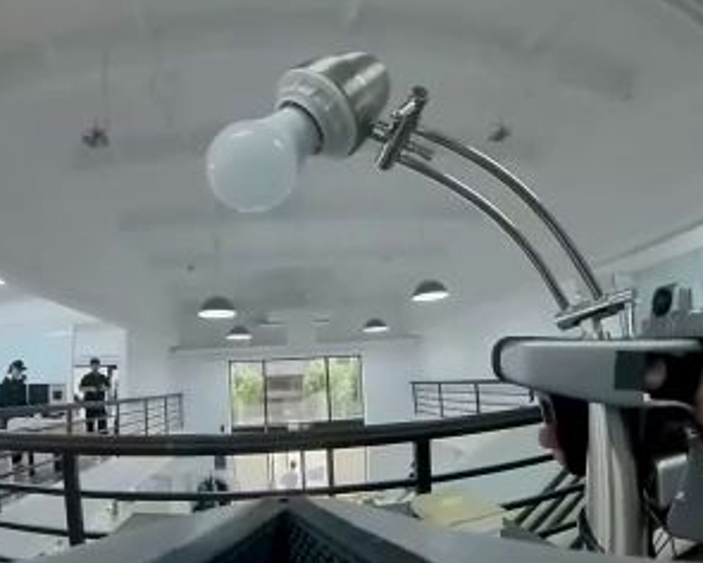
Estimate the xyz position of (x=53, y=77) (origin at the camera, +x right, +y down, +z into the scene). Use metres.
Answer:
(-2.373, -1.827, 2.201)

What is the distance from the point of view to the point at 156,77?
8.594 feet

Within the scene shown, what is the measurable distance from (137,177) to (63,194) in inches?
36.46

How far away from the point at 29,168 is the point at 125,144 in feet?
3.40

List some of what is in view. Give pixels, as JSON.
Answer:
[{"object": "bulb", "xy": [253, 161]}]

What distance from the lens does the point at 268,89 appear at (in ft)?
10.14

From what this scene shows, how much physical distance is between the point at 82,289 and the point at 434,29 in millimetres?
4741

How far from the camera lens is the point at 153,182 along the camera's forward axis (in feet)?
13.34

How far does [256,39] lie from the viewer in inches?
99.54

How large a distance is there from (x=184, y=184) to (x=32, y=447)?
389.4 cm

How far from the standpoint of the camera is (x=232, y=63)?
2.71 m

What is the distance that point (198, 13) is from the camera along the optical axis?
218.0cm

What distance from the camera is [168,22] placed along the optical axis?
85.35 inches

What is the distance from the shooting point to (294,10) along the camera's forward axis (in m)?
2.35

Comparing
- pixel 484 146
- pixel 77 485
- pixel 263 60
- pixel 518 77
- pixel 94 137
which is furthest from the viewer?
pixel 484 146

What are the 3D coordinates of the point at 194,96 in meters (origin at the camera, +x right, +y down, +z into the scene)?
(-1.374, -1.753, 2.963)

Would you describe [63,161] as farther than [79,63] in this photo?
Yes

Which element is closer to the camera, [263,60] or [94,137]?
[94,137]
